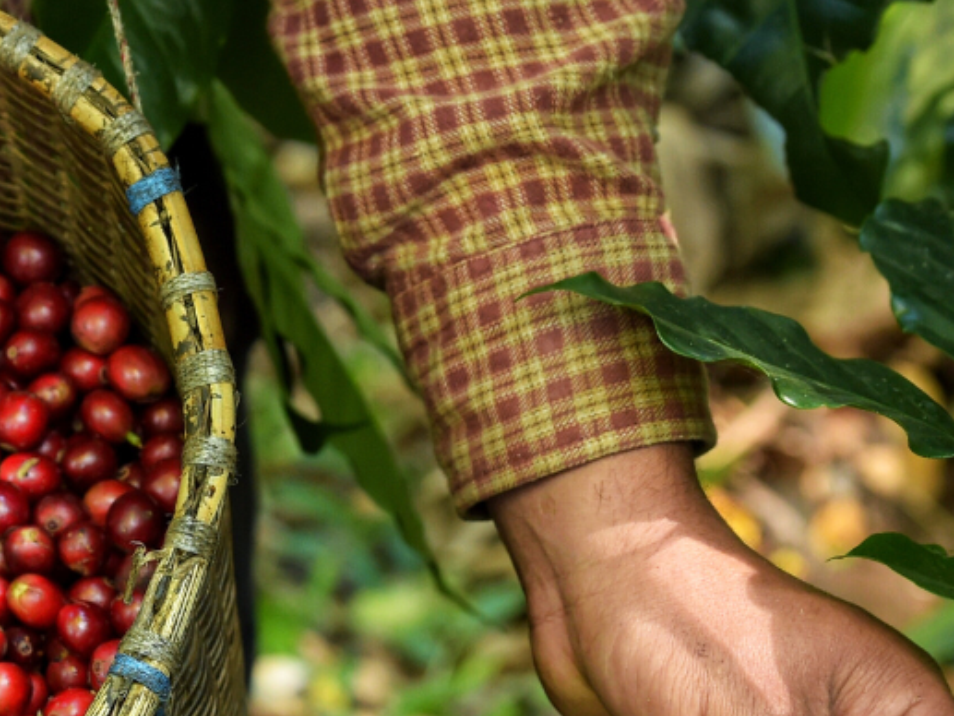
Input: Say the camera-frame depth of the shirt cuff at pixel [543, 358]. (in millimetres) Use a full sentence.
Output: From the viewpoint of this photo, the shirt cuff at pixel [543, 358] is 704 millimetres away.
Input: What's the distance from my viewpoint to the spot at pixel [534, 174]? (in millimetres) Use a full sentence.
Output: The camera is separated from the spot at pixel [534, 174] by 708 millimetres.
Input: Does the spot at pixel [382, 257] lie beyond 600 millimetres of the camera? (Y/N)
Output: Y
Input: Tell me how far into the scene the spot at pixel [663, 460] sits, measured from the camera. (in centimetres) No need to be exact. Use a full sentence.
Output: The range from the camera to the spot at pixel [663, 460] is 70 centimetres.
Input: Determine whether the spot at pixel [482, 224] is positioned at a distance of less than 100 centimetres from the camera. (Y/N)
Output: Y
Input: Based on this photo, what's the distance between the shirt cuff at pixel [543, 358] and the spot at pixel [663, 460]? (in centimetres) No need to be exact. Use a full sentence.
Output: The estimated distance from the spot at pixel [663, 460] to the shirt cuff at pixel [543, 358] is 4 centimetres.
